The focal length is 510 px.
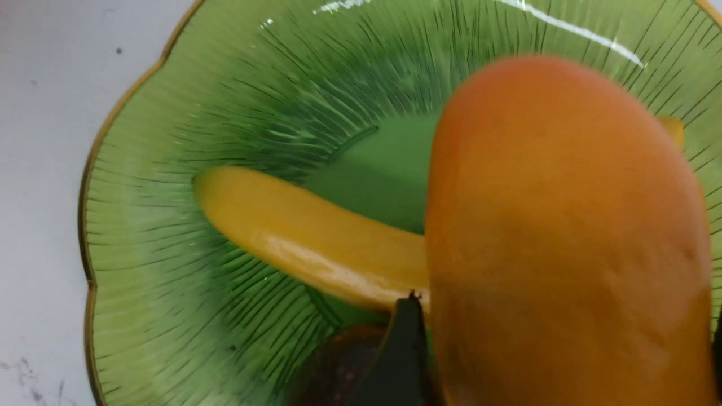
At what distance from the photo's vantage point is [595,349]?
96 mm

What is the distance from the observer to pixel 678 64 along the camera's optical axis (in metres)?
0.192

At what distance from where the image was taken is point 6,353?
8.95 inches

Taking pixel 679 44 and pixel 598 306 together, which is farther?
pixel 679 44

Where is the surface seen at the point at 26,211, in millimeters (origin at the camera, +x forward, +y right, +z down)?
(244, -164, -1)

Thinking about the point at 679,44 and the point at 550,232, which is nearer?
the point at 550,232

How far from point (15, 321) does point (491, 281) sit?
0.741 feet

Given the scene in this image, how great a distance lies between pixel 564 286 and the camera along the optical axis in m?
0.101

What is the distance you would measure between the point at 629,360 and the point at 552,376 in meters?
0.014

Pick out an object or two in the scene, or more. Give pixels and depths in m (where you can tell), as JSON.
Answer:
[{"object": "orange-yellow mango", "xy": [564, 226], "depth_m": 0.103}, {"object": "banana", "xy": [310, 242]}]

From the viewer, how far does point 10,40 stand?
0.891 ft

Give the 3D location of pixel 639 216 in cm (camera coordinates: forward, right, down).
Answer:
(10.3, 5.4, 0.1)

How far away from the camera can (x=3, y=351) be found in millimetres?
228

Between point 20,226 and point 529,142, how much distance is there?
242 mm

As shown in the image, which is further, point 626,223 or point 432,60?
point 432,60

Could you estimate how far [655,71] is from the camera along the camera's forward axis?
0.645 ft

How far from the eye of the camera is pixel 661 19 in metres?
0.192

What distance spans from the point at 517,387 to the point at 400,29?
0.521 ft
